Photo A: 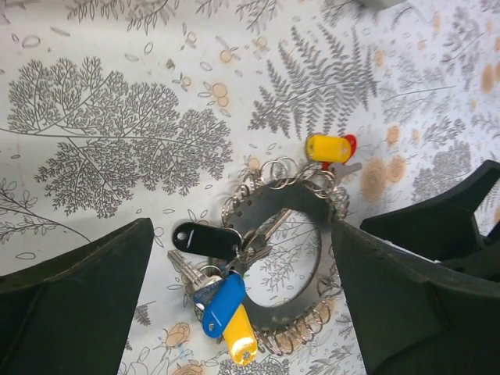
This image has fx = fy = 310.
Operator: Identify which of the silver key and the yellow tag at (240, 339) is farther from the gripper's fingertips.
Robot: the yellow tag
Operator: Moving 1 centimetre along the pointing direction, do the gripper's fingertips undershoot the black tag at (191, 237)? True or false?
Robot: true
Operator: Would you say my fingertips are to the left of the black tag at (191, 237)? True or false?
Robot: false
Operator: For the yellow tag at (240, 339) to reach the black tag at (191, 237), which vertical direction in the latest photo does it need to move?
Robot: up
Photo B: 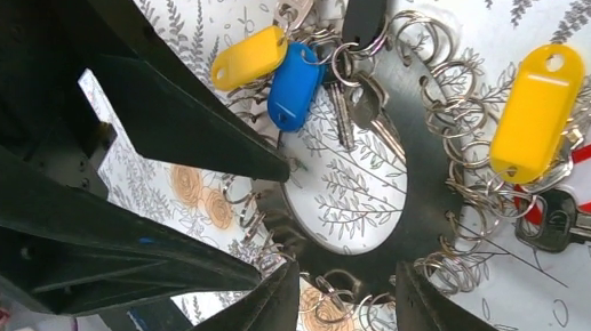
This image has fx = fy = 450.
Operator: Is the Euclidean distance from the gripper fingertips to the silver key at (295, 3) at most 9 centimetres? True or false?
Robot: false
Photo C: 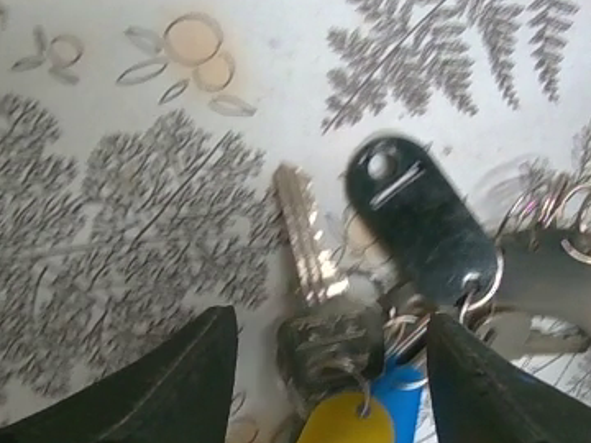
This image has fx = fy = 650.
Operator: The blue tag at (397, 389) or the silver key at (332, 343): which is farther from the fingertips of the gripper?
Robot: the blue tag
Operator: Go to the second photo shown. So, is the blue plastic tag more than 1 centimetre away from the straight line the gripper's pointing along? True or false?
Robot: true
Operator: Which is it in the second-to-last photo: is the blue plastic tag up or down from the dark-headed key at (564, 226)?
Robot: up
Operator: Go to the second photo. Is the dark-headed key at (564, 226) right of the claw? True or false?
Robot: true
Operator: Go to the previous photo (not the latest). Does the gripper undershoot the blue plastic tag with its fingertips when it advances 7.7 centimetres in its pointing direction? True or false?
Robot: true
